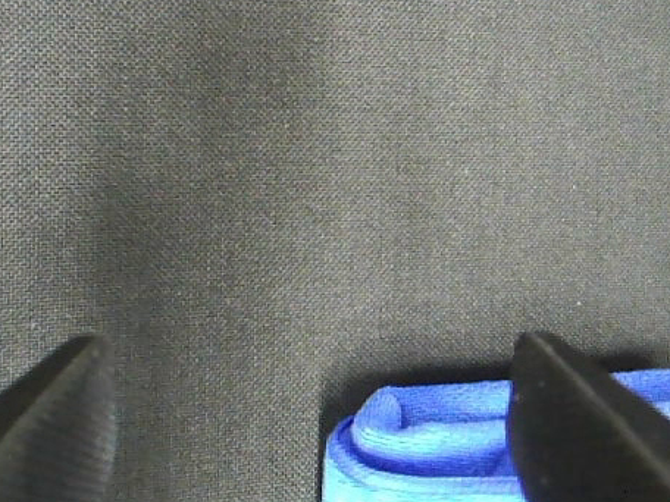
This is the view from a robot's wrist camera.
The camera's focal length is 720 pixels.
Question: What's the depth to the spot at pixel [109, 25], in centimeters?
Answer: about 24.1 cm

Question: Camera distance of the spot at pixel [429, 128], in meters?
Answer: about 0.277 m

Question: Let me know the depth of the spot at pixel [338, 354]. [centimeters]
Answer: about 27.6 cm

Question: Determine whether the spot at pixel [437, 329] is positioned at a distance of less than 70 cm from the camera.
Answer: yes

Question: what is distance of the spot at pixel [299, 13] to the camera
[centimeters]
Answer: about 25.9 cm

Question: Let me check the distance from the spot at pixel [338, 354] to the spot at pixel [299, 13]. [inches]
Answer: about 5.0 in

